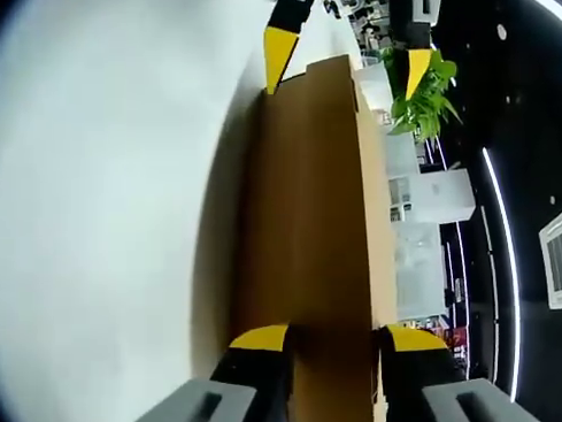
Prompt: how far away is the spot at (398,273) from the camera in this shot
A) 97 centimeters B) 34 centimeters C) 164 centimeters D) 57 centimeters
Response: A)

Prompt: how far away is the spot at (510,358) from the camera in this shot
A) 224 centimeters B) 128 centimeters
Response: A)

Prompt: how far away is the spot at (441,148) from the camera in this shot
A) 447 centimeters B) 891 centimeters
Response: A)

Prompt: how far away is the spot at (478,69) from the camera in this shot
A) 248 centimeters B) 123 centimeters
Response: A)

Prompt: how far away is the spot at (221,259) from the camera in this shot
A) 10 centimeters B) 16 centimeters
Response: B)

